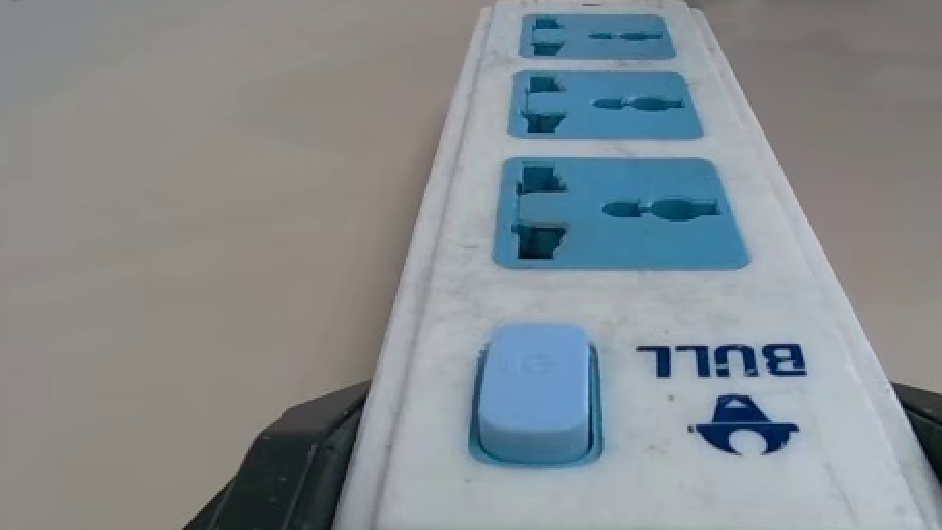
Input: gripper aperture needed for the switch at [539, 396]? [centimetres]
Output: 1.1 centimetres
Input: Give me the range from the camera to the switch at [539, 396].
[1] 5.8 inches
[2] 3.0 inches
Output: 2
